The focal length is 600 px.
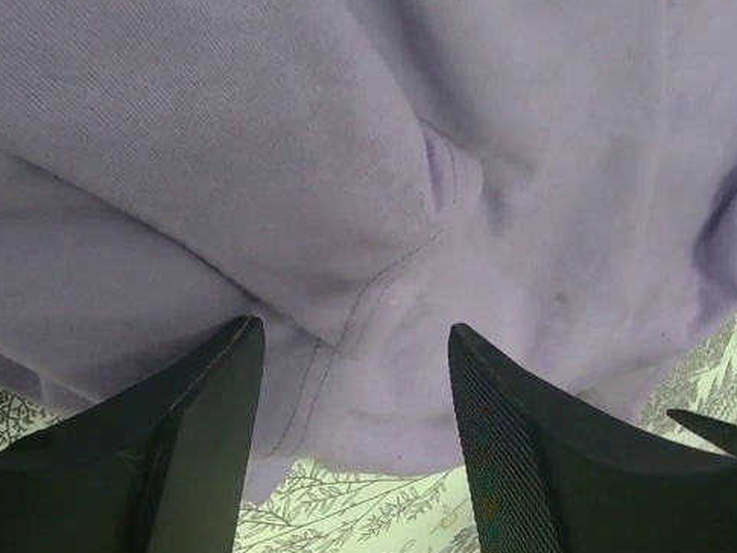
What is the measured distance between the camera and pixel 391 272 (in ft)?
0.529

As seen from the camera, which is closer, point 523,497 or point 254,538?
point 523,497

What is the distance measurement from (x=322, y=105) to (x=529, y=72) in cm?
6.6

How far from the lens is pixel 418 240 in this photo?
6.13 inches

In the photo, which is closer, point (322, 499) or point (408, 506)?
point (322, 499)

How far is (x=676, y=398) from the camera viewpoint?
417 mm

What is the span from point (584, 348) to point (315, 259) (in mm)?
139

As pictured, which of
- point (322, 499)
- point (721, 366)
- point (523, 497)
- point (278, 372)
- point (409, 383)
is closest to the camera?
point (523, 497)

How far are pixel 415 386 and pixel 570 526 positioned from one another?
128 millimetres

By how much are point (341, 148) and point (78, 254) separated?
5.6 centimetres

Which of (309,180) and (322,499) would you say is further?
(322,499)

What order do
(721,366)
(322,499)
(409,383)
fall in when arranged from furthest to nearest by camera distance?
(721,366)
(322,499)
(409,383)

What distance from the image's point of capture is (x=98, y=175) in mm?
100

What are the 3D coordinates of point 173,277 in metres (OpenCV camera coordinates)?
(-0.042, 0.000, 0.128)

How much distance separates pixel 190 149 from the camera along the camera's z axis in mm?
108

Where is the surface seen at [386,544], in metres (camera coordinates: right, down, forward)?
(0.008, 0.118, 0.265)

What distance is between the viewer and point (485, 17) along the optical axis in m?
0.135

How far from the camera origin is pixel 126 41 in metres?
0.091

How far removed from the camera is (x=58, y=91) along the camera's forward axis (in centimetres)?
8.8

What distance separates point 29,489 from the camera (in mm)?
46

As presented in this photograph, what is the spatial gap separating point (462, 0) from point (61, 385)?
118 millimetres

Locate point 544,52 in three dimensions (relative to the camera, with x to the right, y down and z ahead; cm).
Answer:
(4.6, -5.9, 15.6)

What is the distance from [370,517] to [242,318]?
0.139 meters
